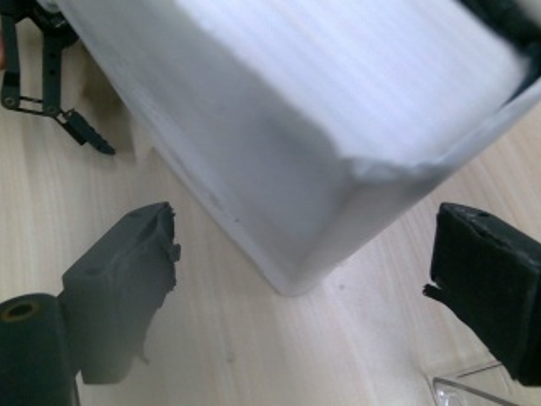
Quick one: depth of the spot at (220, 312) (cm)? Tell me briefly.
The spot at (220, 312) has a depth from the camera of 24.0 cm.

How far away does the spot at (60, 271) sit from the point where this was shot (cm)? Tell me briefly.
Along the camera's viewing axis, the spot at (60, 271) is 24.6 cm out.

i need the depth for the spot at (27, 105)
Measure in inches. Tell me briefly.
From the lens, the spot at (27, 105) is about 10.4 in away.

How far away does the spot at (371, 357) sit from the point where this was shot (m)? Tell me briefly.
From the lens, the spot at (371, 357) is about 0.232 m away.

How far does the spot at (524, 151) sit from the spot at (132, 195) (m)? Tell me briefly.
The estimated distance from the spot at (524, 151) to the spot at (132, 195) is 0.297 m.

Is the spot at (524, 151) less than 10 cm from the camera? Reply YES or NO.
NO

